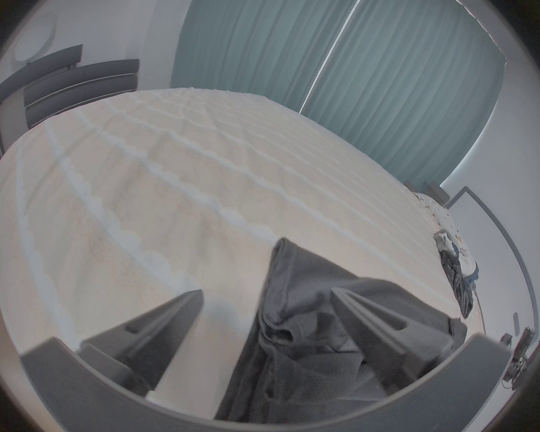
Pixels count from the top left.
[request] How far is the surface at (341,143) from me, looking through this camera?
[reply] 30.7 in.
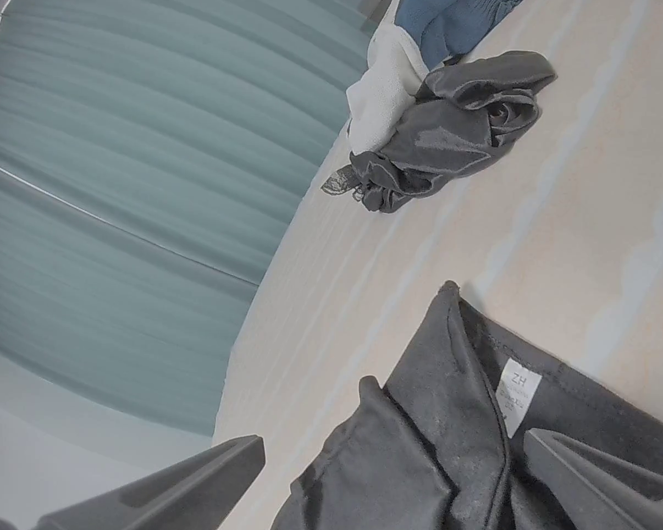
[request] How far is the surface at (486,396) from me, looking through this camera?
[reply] 4.0 in.
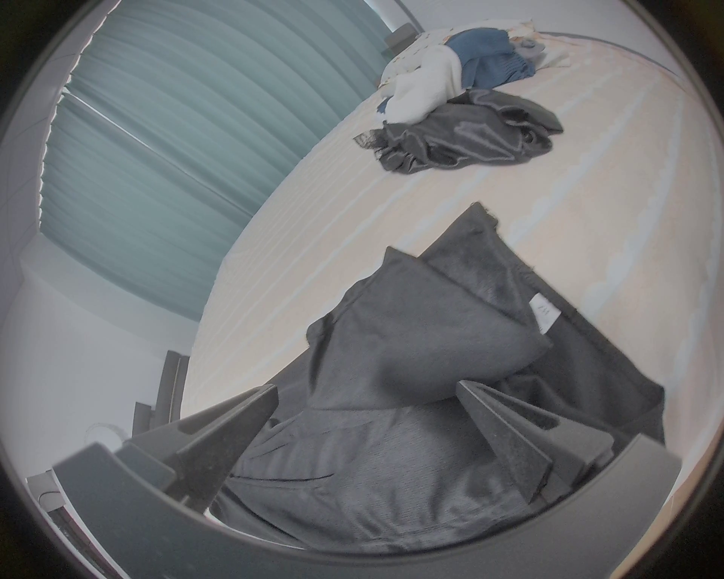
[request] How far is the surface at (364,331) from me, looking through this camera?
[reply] 6.5 in.
